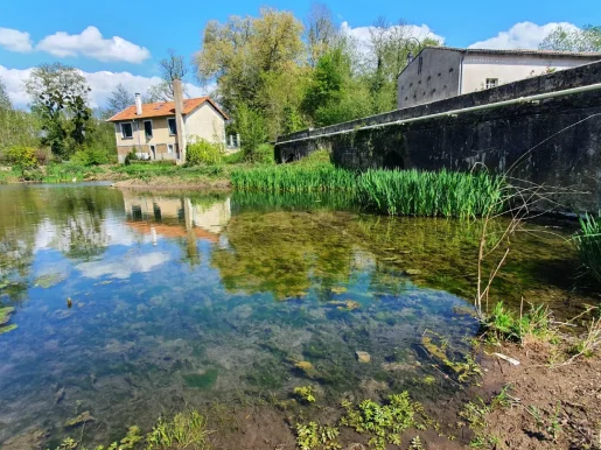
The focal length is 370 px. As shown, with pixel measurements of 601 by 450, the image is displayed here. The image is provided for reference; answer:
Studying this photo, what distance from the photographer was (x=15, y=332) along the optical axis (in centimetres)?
403

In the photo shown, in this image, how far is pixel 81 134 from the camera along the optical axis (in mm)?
39370

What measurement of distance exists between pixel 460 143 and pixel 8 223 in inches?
545

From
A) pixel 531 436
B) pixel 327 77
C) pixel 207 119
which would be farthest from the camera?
pixel 207 119

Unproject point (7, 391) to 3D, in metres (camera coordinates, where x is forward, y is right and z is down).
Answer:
(2.97, -2.28, 1.30)

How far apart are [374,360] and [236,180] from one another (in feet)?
61.9

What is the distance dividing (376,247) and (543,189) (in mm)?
4990

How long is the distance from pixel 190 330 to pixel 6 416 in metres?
1.57

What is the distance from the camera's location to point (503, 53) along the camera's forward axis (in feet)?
64.4

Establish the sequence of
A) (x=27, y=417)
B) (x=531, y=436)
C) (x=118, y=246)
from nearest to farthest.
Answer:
(x=531, y=436), (x=27, y=417), (x=118, y=246)

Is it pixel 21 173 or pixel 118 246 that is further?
pixel 21 173

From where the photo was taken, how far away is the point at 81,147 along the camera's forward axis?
128ft

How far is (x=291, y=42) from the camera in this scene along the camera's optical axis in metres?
35.7

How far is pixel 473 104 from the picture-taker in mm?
10388

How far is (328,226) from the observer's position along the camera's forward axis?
9288 millimetres

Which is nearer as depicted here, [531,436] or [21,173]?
[531,436]

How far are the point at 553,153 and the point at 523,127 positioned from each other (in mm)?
1036

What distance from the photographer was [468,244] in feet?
22.4

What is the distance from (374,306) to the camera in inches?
170

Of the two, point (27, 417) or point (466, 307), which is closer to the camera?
point (27, 417)

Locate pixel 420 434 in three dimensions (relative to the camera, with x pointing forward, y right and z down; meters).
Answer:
(2.23, 0.73, 1.27)

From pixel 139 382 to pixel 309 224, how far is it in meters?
7.00

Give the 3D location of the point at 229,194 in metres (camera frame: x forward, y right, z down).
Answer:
(18.98, -3.57, -1.58)
